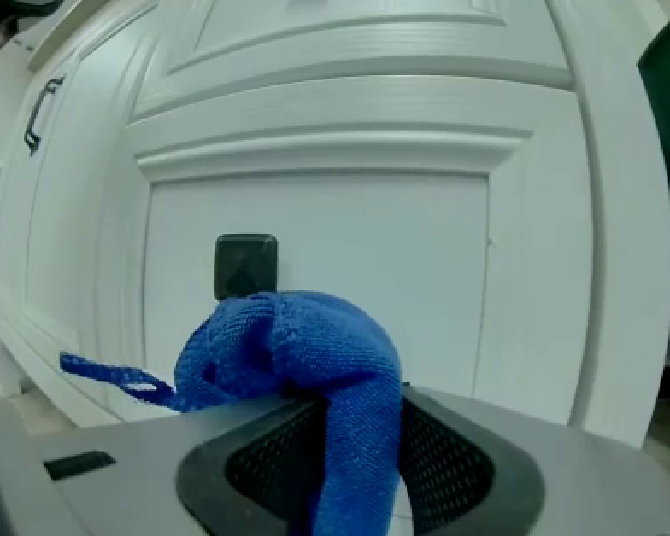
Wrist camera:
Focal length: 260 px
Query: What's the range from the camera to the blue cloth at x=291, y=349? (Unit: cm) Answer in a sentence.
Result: The distance between the lens and the blue cloth at x=291, y=349 is 8.1 centimeters.
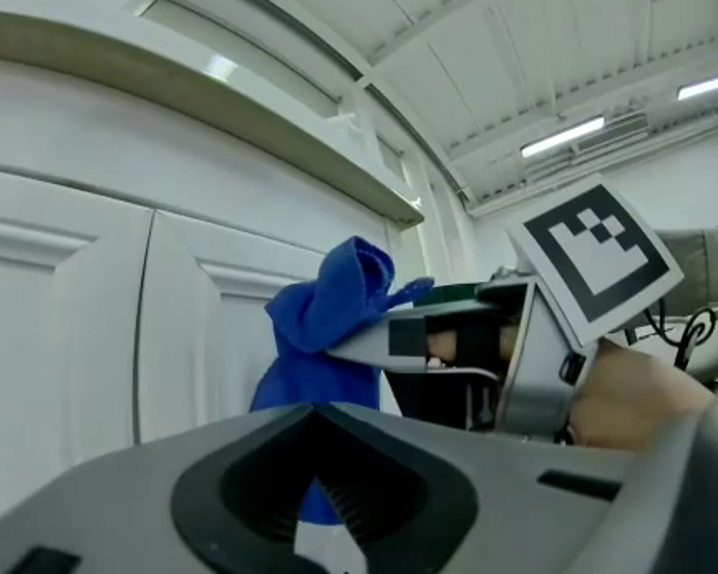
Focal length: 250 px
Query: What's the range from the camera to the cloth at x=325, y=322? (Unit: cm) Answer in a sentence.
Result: The distance between the lens and the cloth at x=325, y=322 is 13.5 centimeters.
